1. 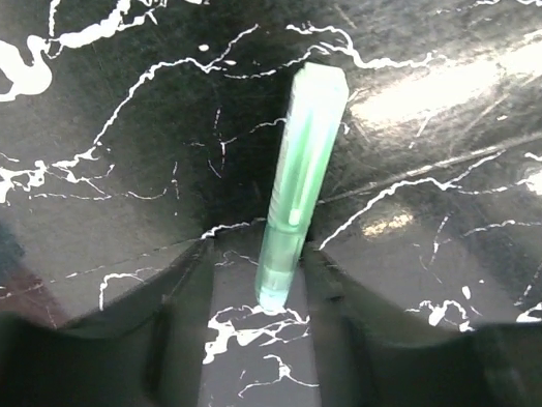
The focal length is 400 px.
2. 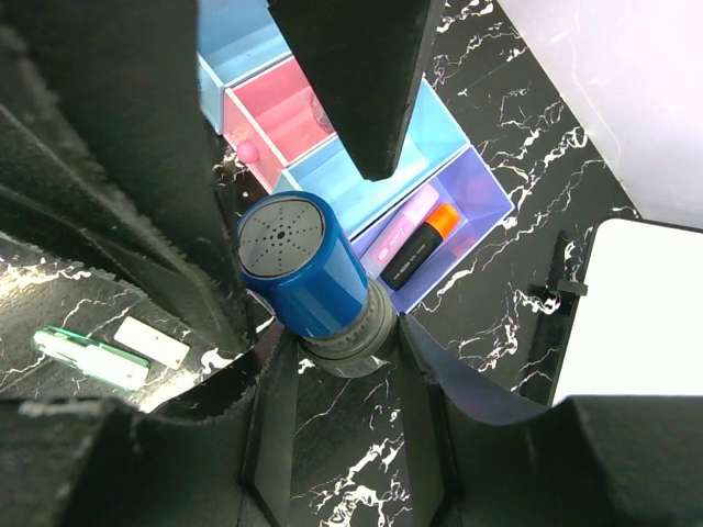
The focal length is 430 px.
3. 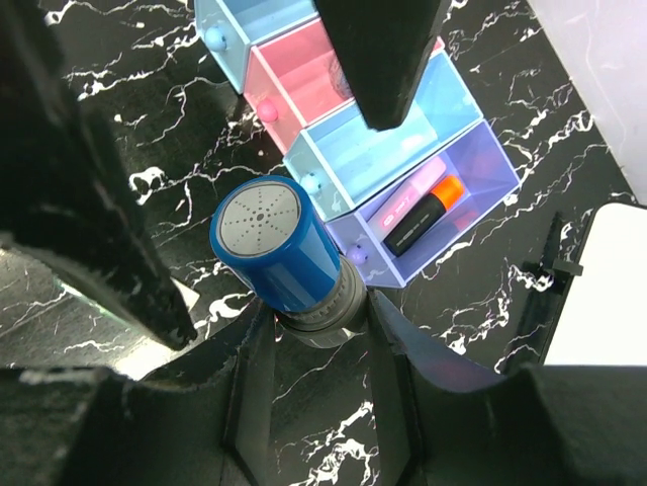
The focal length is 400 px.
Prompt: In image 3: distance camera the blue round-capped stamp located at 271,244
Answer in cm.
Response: ~9.3 centimeters

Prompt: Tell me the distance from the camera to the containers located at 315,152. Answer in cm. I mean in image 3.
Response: ~31.2 centimeters

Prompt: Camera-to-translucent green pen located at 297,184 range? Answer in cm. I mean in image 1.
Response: ~11.7 centimeters

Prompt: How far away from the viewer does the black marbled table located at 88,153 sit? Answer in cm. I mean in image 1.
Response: ~13.6 centimeters

